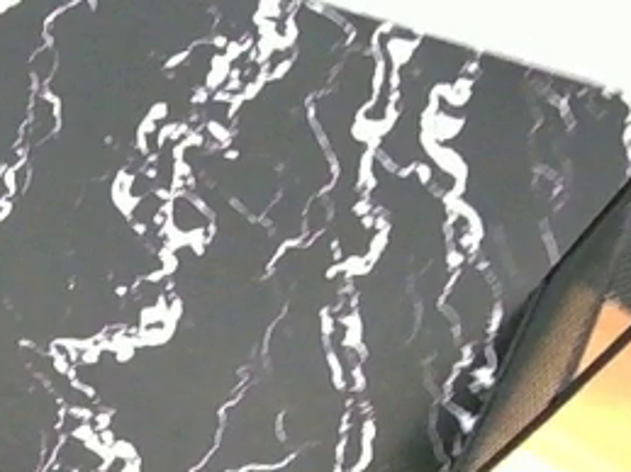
The nearer to the camera, of the spot at (242, 285) and the spot at (517, 1), is the spot at (242, 285).
From the viewpoint of this photo, the spot at (598, 234) is 45.0 centimetres away.
The distance separating the spot at (598, 234) and the spot at (169, 15) is roughly 26.2 centimetres.
Between the spot at (169, 15) and the spot at (159, 431), the more distant from the lens is the spot at (169, 15).
The actual distance between the spot at (242, 285) and the spot at (517, 1) is close to 26.8 centimetres.
The vector from the spot at (159, 431) to the spot at (369, 409) has a length of 9.6 centimetres.
